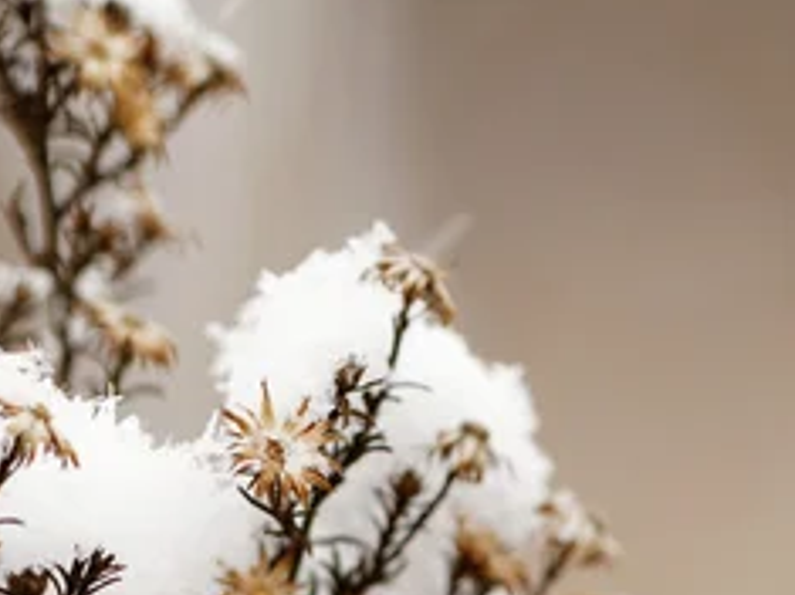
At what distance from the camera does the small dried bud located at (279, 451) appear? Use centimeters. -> Somewhere near 30.3 cm.
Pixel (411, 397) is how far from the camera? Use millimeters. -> It's 339 mm away.
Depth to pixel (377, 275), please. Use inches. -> Depth: 12.8 in.
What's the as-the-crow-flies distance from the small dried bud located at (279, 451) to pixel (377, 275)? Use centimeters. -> The distance is about 3.2 cm.
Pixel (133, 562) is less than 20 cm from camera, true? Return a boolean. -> false
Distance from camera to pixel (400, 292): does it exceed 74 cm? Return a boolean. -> false
